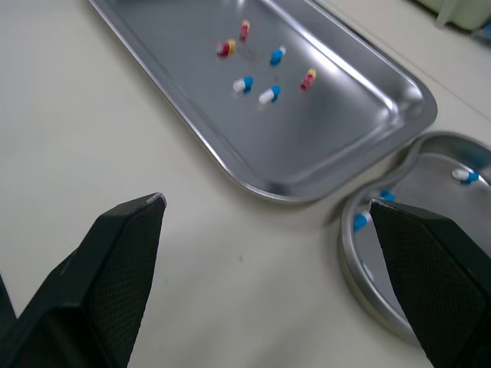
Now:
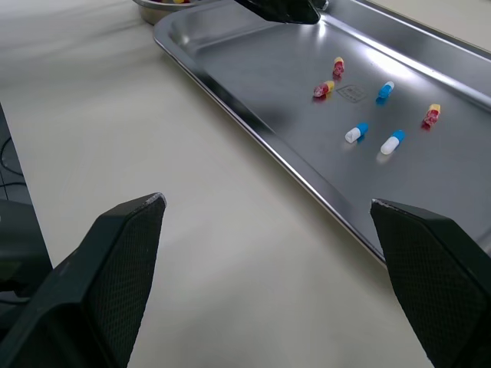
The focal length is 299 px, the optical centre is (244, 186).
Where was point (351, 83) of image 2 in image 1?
[253, 45]
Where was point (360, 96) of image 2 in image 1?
[256, 57]
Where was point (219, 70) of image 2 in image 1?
[135, 22]
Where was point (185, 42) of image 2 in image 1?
out of view
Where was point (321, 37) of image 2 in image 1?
[234, 1]
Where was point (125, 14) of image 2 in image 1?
out of view
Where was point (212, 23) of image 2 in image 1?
out of view
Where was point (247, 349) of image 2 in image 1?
hidden
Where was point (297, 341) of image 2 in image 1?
hidden
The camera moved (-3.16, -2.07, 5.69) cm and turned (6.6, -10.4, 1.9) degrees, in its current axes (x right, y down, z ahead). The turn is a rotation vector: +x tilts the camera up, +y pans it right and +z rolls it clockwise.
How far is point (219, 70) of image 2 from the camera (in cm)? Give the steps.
Same point in image 1: (135, 22)
Lens distortion: small
Corrected for the turn = (135, 22) rotated by (-6.6, 10.4, -1.9) degrees = (193, 73)
Disparity in x = 193 - 219 = -26 px
Pixels from centre = 193 - 244 = -51 px
Depth = (focal length * move right - pixels from centre * move ahead) / disparity = (299 * (-3.16) - (-51) * 5.69) / (-26) = (-944.84 - (-290.19)) / (-26) = -654.65 / (-26) = 25.2 cm
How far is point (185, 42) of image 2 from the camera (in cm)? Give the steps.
Same point in image 1: out of view, so can't triangulate
Depth by eye ~ 26.8 cm
